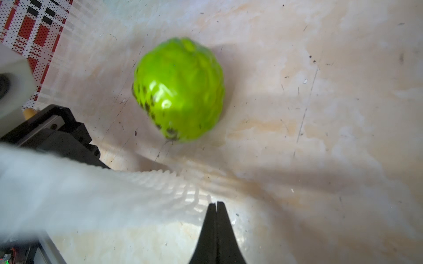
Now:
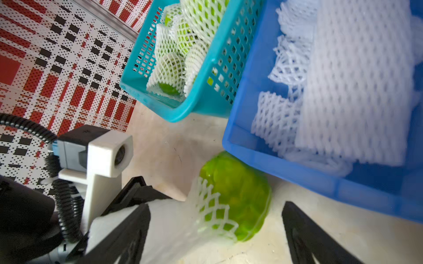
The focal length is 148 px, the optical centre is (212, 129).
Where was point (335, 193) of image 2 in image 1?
out of view
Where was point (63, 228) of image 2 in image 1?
out of view
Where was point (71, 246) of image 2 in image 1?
out of view
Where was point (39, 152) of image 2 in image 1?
out of view
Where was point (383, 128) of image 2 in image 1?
out of view
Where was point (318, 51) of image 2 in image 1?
out of view
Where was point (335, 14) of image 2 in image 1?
out of view
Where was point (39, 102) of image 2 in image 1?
out of view
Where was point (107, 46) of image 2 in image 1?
out of view
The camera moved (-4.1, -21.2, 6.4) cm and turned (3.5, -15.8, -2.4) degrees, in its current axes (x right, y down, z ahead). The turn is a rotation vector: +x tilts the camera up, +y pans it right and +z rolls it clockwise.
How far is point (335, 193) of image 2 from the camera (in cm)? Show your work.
Match in image 1: out of view, so can't triangulate
Depth by eye: about 8.9 cm
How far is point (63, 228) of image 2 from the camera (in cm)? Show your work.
Match in image 1: out of view, so can't triangulate
Depth by eye: about 12.4 cm
